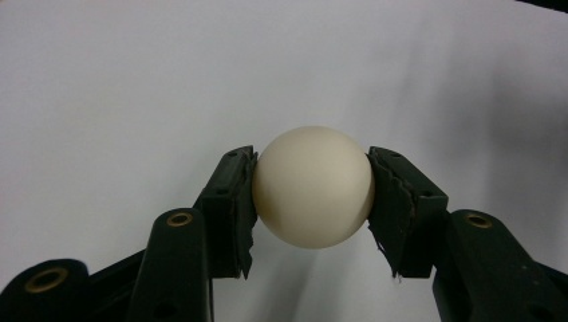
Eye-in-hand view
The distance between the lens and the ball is 7.1 centimeters.
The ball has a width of 3.3 centimeters.
